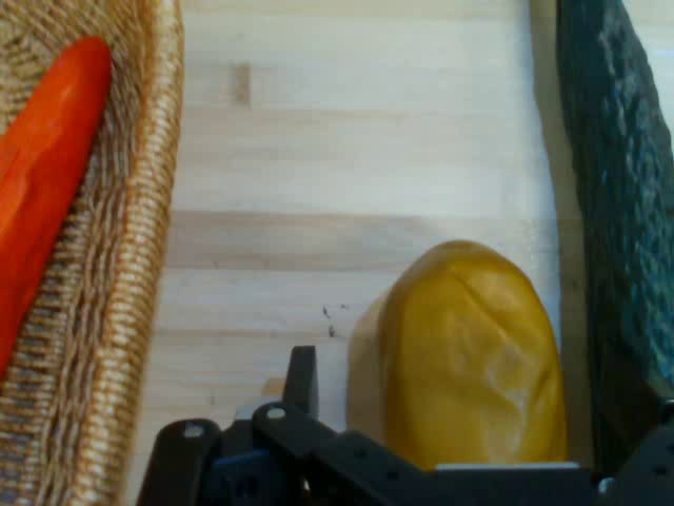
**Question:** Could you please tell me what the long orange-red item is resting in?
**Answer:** A woven basket.

**Question:** How far is pixel [517, 83] from me, looking through this camera, in centimeters? Round it. Use a full sentence.
**Answer:** Relative to the camera, pixel [517, 83] sits at a depth of 29 centimetres.

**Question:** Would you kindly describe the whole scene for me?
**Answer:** A pale wooden surface is seen from above, with part of a woven basket holding a long orange-red item on the left. A rounded, yellow-brown object sits towards the lower right, and a long, dark green, bumpy object lies along the right edge. Black gripper parts are visible at the bottom.

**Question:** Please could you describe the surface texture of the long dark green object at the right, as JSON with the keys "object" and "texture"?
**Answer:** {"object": "long dark green object", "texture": "bumpy"}

**Question:** pixel [243, 271] or pixel [642, 350] nearer to camera
Use a full sentence.
**Answer:** Weighing pixel [243, 271] against pixel [642, 350] for camera distance, the nearer is pixel [642, 350].

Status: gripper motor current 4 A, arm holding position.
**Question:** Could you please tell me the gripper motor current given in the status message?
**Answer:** The gripper motor current is 4 A.

**Question:** So is pixel [344, 247] further from the camera than 10 centimetres, would you say? True or false?
**Answer:** true

**Question:** Determine whether the carrot seen at [41, 179] is positioned at a distance of less than 28 centimetres from the camera. True or false?
**Answer:** true

